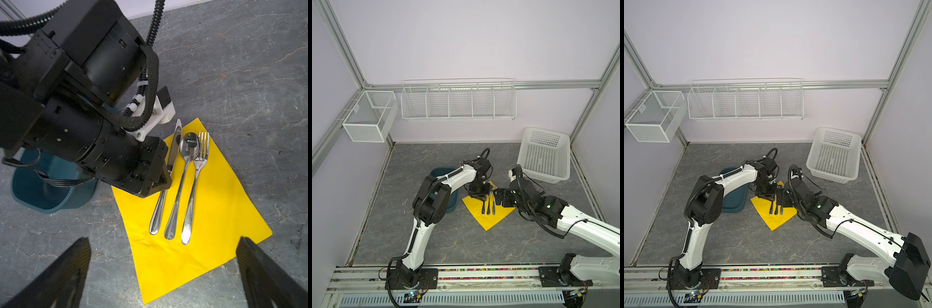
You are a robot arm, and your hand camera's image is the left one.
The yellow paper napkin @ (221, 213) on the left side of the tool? no
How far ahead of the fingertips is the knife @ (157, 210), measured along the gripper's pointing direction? 0.149 m
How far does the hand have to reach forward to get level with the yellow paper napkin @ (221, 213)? 0.124 m
